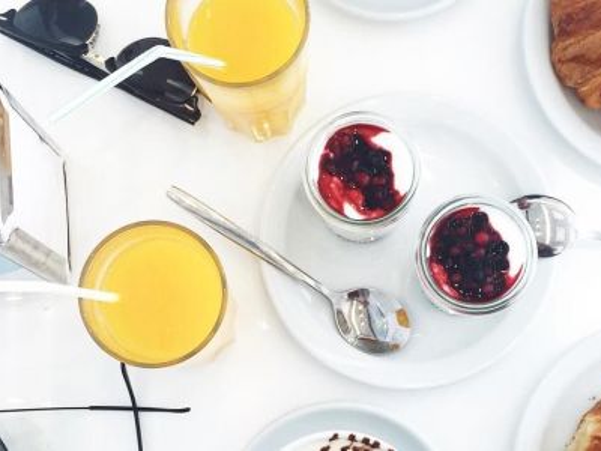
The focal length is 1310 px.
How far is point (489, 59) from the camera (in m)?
0.81
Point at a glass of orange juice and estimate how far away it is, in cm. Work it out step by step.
Pixel: (155, 295)
Edges: (104, 239), (214, 349)
Size in the image = sqrt((214 - 104)**2 + (349 - 239)**2) = 156 px
Real size ~ 8.8 cm
Distance from the camera = focal length * real size / size in the image = 1310 * 8.8 / 156 = 73.9 cm
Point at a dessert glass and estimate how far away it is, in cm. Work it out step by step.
Pixel: (397, 166)
Edges: (353, 241), (373, 113)
Size in the image = sqrt((373 - 353)**2 + (241 - 113)**2) = 130 px
Real size ~ 7.4 cm
Distance from the camera = focal length * real size / size in the image = 1310 * 7.4 / 130 = 74.6 cm
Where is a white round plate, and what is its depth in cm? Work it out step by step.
Pixel: (392, 254)
Edges: (344, 372), (465, 113)
Size in the image = sqrt((465 - 344)**2 + (372 - 113)**2) = 286 px
Real size ~ 17.3 cm
Distance from the camera = focal length * real size / size in the image = 1310 * 17.3 / 286 = 79.2 cm
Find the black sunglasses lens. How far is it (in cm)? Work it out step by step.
Pixel: (158, 72)
Edges: (123, 48), (191, 96)
Size in the image = sqrt((191 - 123)**2 + (96 - 48)**2) = 83 px
Real size ~ 4.9 cm
Distance from the camera = focal length * real size / size in the image = 1310 * 4.9 / 83 = 77.3 cm
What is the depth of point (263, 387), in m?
0.78
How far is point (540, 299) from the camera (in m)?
0.78
